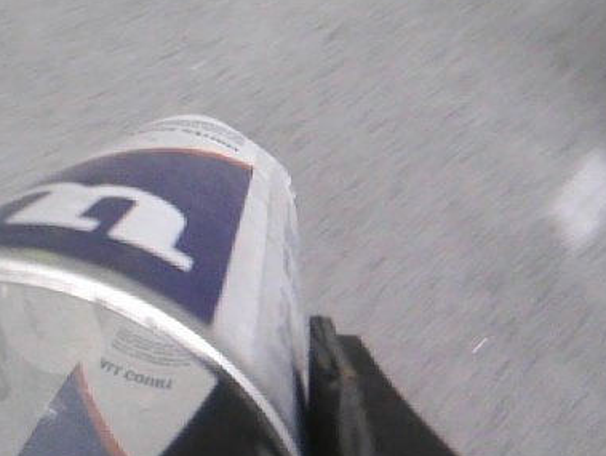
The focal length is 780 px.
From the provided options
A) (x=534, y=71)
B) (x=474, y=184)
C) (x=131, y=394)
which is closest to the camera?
(x=131, y=394)

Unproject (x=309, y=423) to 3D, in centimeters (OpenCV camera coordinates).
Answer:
(0.1, 2.7, 10.7)

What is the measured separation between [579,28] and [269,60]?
0.673 feet

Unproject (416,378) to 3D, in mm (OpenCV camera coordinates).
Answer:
(50, 66, 346)

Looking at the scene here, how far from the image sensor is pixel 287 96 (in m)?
0.397

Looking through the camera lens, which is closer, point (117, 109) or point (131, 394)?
point (131, 394)

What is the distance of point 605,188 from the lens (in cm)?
42.7

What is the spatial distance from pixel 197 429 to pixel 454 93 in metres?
0.364

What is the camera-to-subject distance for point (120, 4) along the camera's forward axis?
0.395m

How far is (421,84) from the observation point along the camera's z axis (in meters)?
0.426

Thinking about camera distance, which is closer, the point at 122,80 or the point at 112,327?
the point at 112,327

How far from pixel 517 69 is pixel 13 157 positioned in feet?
0.915

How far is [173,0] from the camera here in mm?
405

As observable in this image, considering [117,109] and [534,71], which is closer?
[117,109]

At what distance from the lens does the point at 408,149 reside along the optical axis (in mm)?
403

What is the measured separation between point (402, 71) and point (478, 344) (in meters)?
0.155

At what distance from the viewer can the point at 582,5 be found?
19.41 inches

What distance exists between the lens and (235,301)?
10.6cm

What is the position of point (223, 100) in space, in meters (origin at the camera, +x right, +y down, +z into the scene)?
(-0.040, -0.063, 0.386)

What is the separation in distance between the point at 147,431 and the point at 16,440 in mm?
26

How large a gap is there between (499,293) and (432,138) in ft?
0.291

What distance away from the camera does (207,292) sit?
0.103 m

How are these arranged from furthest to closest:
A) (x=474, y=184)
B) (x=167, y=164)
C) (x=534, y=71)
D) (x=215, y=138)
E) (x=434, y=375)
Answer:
1. (x=534, y=71)
2. (x=474, y=184)
3. (x=434, y=375)
4. (x=215, y=138)
5. (x=167, y=164)
